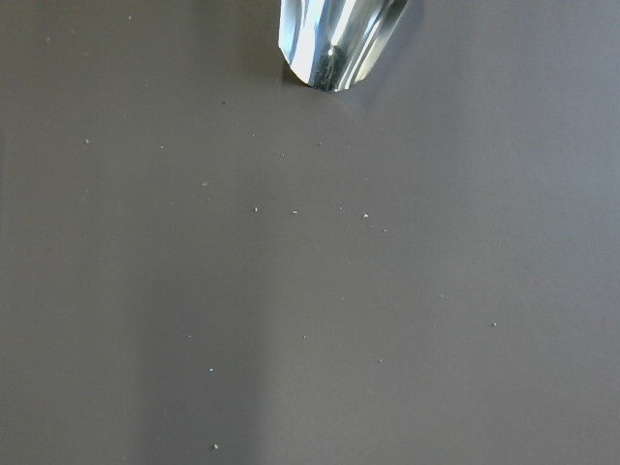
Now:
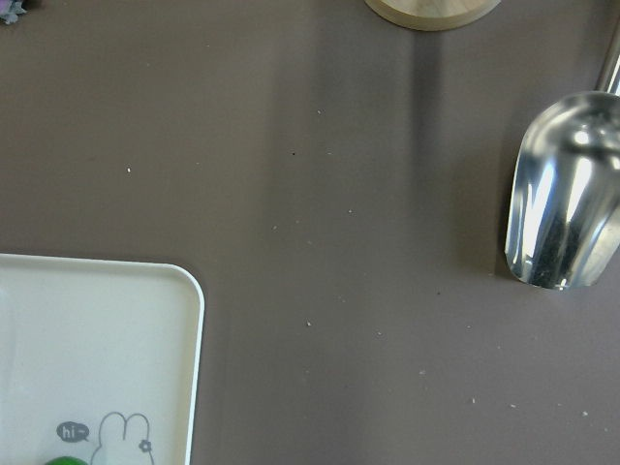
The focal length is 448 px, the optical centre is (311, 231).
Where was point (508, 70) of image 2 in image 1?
out of view
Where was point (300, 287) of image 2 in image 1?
[78, 102]
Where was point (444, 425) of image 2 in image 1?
[226, 235]
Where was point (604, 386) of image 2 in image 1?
[386, 188]
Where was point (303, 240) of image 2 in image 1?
[80, 52]
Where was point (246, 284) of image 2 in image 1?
[20, 102]
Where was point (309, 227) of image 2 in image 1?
[86, 37]
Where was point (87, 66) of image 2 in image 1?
out of view
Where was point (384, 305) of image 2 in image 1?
[166, 117]
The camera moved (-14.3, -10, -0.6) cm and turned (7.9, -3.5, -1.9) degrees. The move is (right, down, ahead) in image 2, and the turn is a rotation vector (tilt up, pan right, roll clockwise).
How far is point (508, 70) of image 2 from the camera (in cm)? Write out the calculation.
Match in image 1: out of view, so can't triangulate
Depth ≈ 37.8 cm
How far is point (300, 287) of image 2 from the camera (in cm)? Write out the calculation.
Match in image 1: (78, 102)
Lens distortion: small
Without the rotation = (78, 102) rotated by (-7.9, 3.5, 1.9) degrees = (121, 163)
Shift in x = 121 - 300 = -179 px
Pixels from centre = 121 - 311 = -190 px
Depth = (focal length * move right - pixels from centre * move ahead) / shift = (448 * (-14.3) - (-190) * (-0.6)) / (-179) = (-6406.4 - 114) / (-179) = -6520.4 / (-179) = 36.4 cm
